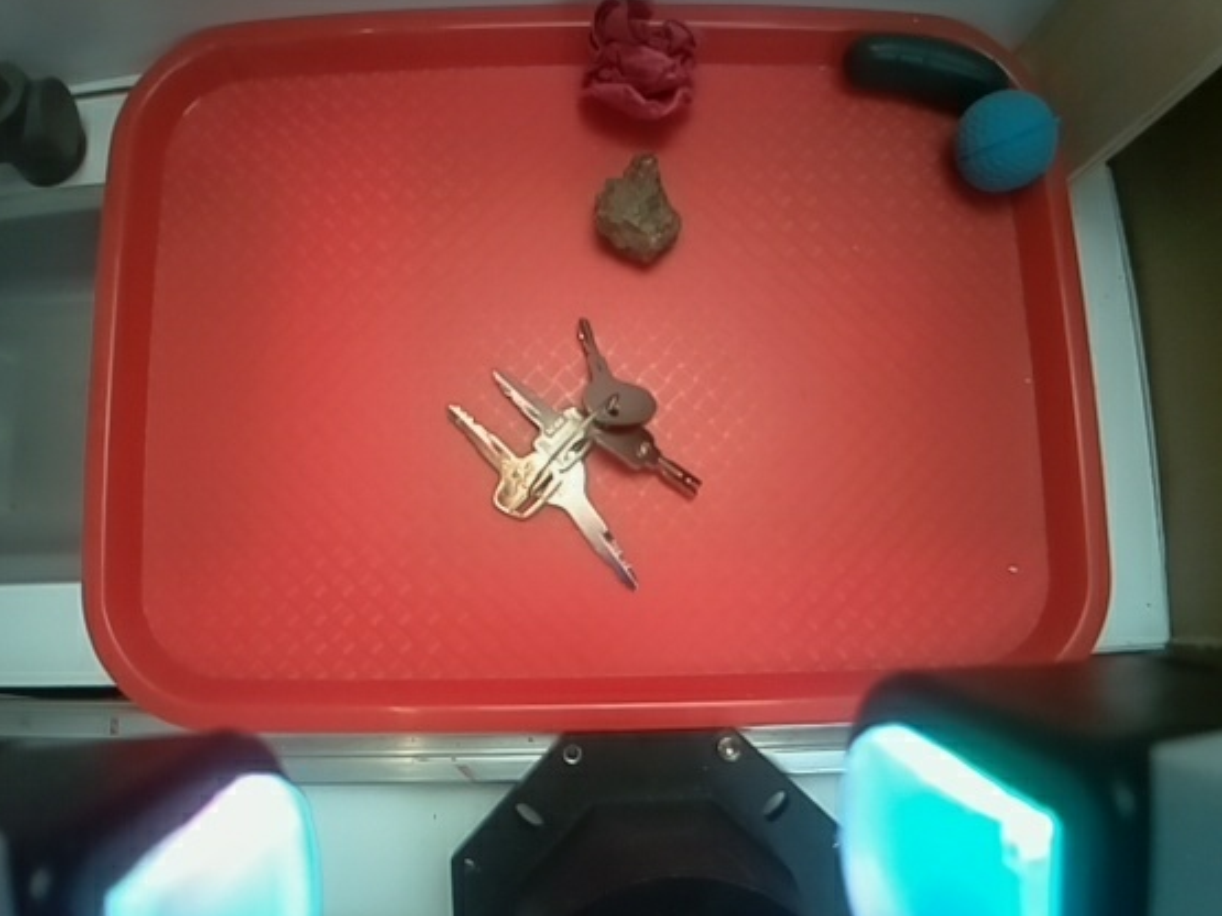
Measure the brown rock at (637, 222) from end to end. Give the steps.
True size ≈ 3.6 cm
Edges: (619, 177), (654, 263)
Size in pixels = √((654 - 619)² + (263 - 177)²) = 93 px
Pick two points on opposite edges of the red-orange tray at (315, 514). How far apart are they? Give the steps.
True size ≈ 41.5 cm
Edges: (90, 376), (1088, 364)
Size in pixels = √((1088 - 90)² + (376 - 364)²) = 998 px
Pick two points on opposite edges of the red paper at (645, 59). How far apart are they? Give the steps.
True size ≈ 4.3 cm
Edges: (592, 53), (692, 65)
Size in pixels = √((692 - 592)² + (65 - 53)²) = 101 px
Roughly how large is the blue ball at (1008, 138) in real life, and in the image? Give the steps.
True size ≈ 4.1 cm
Edges: (1008, 91), (1008, 192)
Size in pixels = 192 - 91 = 101 px
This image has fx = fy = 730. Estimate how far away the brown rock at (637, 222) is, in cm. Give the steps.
Depth = focal length · true size / size in pixels = 730 · 3.6 / 93 = 28.3 cm
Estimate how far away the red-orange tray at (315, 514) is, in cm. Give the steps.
Depth = focal length · true size / size in pixels = 730 · 41.5 / 998 = 30.4 cm
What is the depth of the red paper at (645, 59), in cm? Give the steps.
Depth = focal length · true size / size in pixels = 730 · 4.3 / 101 = 31.1 cm
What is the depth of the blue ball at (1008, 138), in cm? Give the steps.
Depth = focal length · true size / size in pixels = 730 · 4.1 / 101 = 29.6 cm
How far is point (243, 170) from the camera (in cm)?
31.0
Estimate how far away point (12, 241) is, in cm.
30.6
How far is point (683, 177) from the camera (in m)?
0.313
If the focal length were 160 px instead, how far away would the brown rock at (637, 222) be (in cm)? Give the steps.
Depth = focal length · true size / size in pixels = 160 · 3.6 / 93 = 6.2 cm
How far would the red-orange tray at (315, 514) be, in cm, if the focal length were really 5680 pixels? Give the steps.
Depth = focal length · true size / size in pixels = 5680 · 41.5 / 998 = 236.2 cm
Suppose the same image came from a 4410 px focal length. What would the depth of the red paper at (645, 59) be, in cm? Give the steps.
Depth = focal length · true size / size in pixels = 4410 · 4.3 / 101 = 187.8 cm
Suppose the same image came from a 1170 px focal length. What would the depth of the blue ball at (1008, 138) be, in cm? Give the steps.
Depth = focal length · true size / size in pixels = 1170 · 4.1 / 101 = 47.5 cm
